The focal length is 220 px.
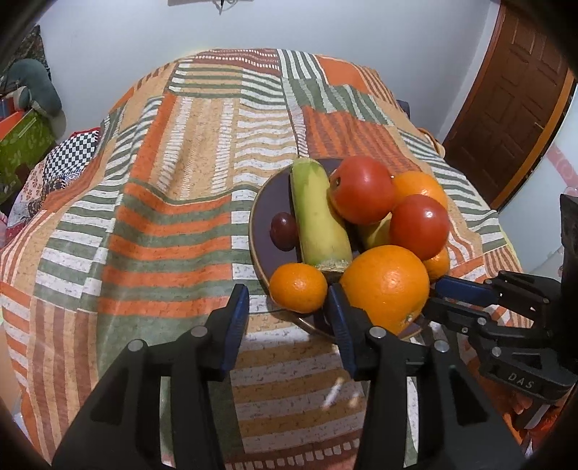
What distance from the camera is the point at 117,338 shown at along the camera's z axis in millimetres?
112

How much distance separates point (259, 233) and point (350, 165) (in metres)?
0.084

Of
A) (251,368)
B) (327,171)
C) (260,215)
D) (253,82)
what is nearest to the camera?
(251,368)

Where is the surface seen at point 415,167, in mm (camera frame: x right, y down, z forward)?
(187, -97, 281)

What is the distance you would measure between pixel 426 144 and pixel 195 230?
474 millimetres

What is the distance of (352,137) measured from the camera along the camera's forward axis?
0.303 m

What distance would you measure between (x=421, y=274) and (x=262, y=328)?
10.9 centimetres

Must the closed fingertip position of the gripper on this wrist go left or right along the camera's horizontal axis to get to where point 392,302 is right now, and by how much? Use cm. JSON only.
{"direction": "right", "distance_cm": 5.5}

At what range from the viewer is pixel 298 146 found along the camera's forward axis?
259mm

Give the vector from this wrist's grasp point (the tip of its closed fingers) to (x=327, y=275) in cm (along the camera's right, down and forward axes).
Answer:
(2.5, -0.7, 1.2)

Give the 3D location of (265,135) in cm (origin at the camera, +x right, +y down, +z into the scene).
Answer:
(-3.2, -12.6, 26.6)

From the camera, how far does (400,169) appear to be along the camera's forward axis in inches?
10.93

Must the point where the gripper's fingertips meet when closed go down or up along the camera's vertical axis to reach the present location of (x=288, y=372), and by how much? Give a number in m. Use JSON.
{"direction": "down", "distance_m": 0.057}

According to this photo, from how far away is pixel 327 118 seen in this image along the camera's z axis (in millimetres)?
309

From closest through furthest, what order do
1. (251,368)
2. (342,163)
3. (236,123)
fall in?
(251,368) → (342,163) → (236,123)

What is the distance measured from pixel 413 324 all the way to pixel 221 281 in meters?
0.152

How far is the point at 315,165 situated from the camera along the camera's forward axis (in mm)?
197

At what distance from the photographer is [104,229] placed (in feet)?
0.520

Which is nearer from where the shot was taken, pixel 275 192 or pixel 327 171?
pixel 275 192

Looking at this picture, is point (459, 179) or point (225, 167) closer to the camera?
point (225, 167)

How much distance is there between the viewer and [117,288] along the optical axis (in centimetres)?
13.2

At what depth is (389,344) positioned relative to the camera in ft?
0.221

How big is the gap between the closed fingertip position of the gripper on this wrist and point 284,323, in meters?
0.033

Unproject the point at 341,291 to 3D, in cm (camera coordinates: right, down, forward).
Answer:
(2.6, 3.0, 10.8)

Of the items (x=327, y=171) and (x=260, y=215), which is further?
(x=327, y=171)

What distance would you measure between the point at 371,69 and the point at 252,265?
705 mm

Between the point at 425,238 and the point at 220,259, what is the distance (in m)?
0.147
